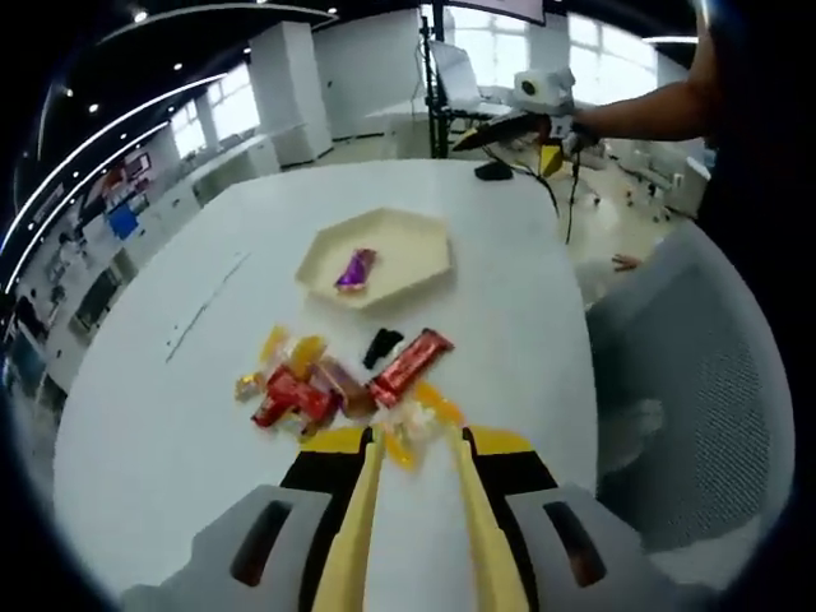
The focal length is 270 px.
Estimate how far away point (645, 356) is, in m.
0.245
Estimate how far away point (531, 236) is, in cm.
39.7
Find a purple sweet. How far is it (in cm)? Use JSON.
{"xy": [352, 281], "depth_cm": 32.8}
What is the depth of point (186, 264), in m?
0.478
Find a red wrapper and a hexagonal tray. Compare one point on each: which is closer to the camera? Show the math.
Red wrapper: at (423, 351), depth: about 25.9 cm
Hexagonal tray: at (409, 241), depth: about 39.9 cm
Depths: 25.9 < 39.9
Answer: red wrapper
